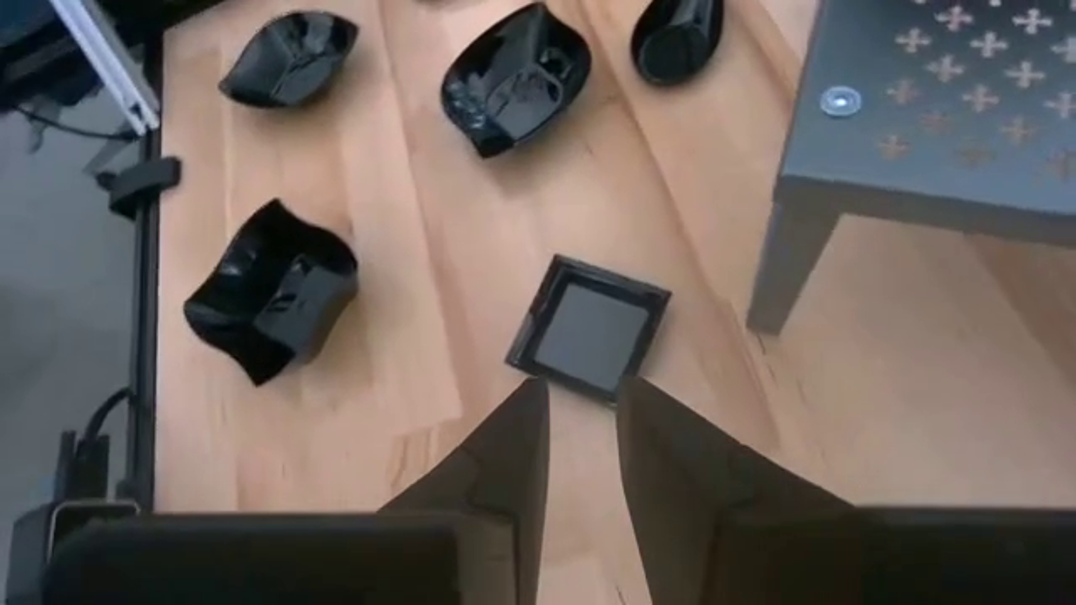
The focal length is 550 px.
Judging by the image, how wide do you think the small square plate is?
It measures about 6.1 cm.

